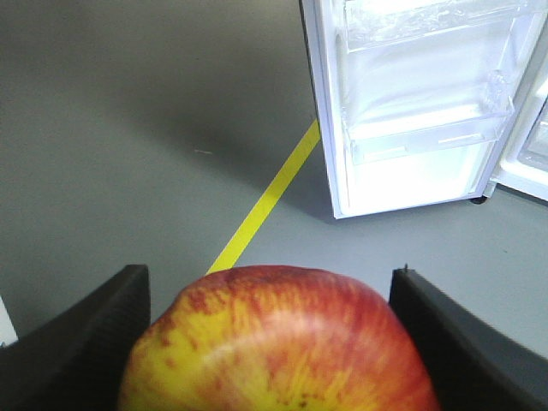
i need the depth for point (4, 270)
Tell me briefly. Around 1.322 meters.
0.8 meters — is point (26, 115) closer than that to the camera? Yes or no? no
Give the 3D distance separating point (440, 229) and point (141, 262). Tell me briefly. Around 0.845 meters.
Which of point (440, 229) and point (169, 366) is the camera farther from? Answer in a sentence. It's point (440, 229).
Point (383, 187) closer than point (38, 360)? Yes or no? no
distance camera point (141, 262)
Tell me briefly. Around 1.247 meters.
